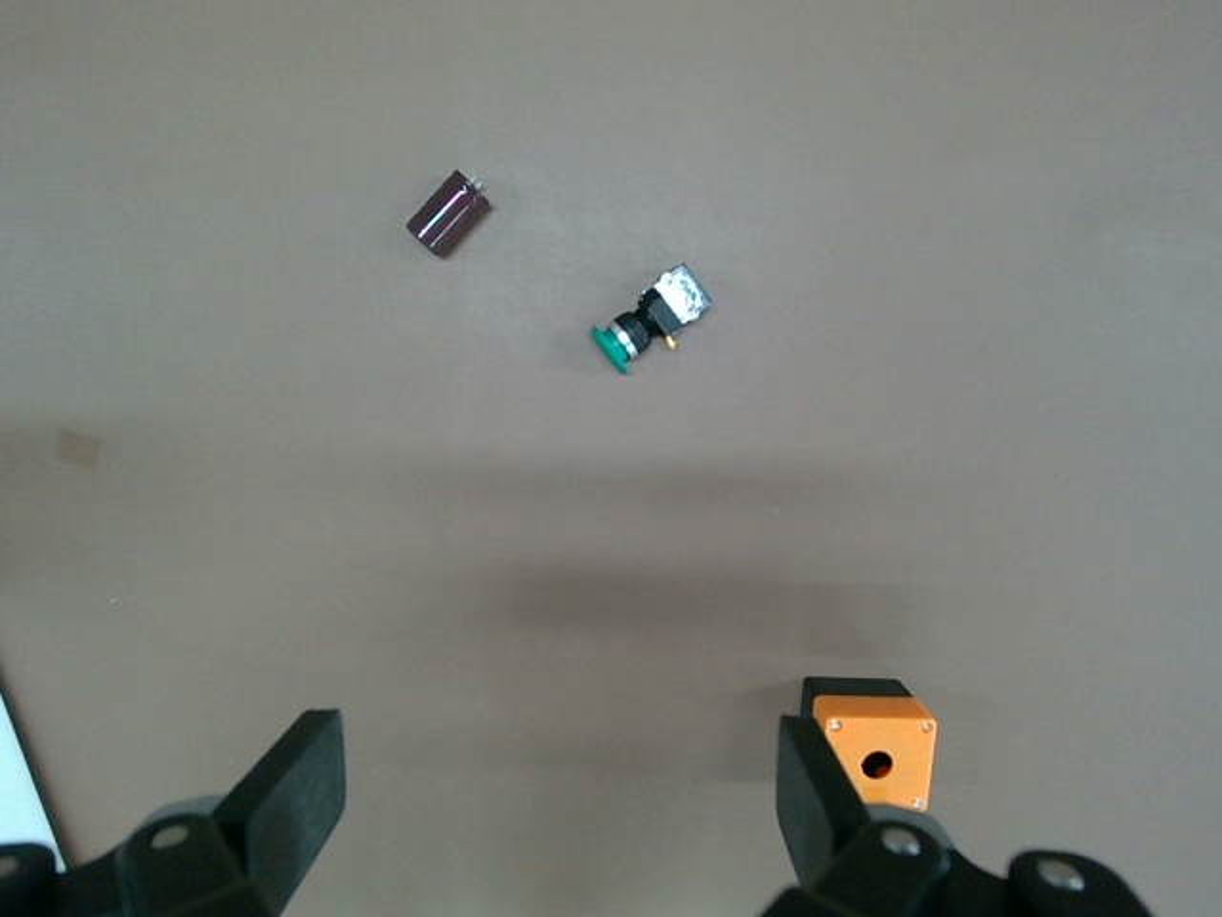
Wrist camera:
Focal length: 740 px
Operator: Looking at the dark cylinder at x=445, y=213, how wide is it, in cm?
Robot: 3.1 cm wide.
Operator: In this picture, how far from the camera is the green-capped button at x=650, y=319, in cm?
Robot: Roughly 49.6 cm.
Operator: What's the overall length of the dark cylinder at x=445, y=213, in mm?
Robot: It's about 55 mm long.
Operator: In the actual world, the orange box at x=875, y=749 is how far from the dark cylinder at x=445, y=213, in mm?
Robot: Around 466 mm.
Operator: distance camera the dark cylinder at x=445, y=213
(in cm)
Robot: Around 48.3 cm.
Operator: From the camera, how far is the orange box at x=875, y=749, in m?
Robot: It's roughly 0.509 m from the lens.
